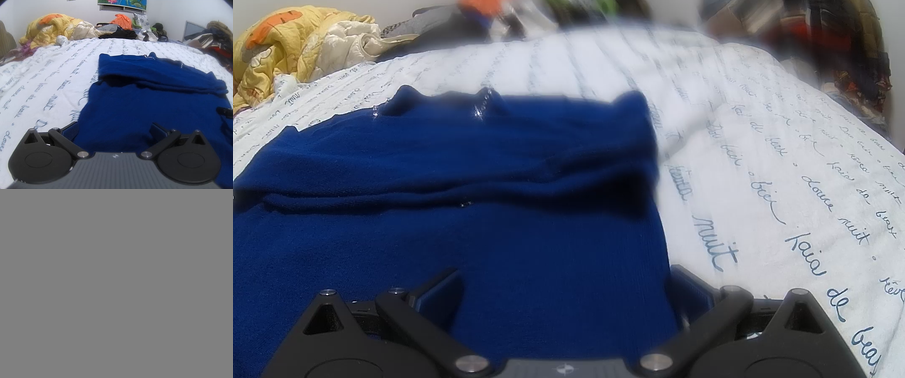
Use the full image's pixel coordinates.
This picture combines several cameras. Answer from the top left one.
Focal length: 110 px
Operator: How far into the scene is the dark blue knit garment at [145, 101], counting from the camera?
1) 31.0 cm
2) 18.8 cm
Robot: 2
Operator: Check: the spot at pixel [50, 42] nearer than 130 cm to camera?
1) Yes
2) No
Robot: 1
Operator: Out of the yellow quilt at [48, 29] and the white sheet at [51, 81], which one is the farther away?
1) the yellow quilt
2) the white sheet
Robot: 1
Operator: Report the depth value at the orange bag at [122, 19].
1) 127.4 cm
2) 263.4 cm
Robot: 1
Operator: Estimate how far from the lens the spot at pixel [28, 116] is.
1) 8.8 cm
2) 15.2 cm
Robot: 2
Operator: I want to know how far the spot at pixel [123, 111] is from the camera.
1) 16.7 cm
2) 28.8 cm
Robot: 1
